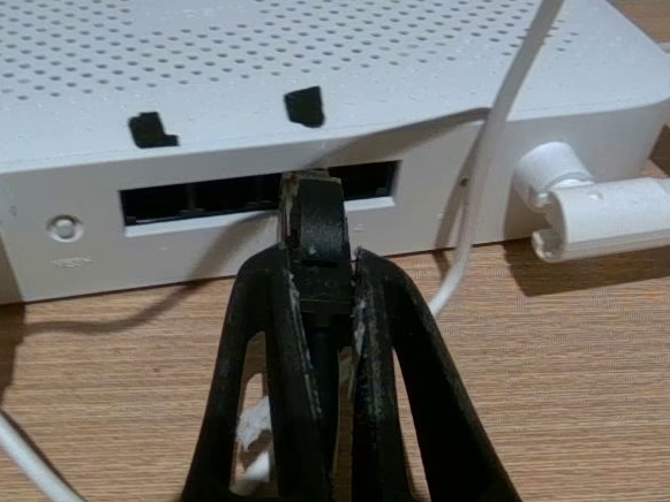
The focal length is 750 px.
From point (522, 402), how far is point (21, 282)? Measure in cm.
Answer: roughly 11.0 centimeters
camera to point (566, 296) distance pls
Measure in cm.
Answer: roughly 18.0 centimeters
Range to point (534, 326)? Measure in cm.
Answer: roughly 17.2 centimeters
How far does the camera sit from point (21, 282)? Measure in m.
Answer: roughly 0.158 meters
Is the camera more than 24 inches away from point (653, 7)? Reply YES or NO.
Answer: NO
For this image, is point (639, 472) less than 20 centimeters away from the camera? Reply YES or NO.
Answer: YES
